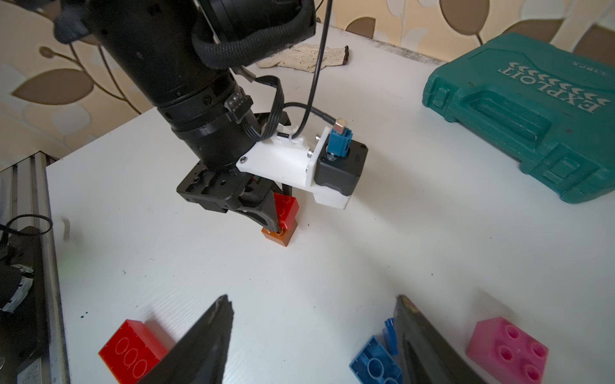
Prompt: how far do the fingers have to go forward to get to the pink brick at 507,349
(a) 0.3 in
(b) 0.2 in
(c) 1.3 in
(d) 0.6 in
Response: c

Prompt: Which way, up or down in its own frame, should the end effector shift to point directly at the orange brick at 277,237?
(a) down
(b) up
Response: a

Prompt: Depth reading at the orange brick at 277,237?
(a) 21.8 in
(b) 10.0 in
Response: b

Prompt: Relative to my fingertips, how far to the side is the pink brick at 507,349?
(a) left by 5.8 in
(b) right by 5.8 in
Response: b

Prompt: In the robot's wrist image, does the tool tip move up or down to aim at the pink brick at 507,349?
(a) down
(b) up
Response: a

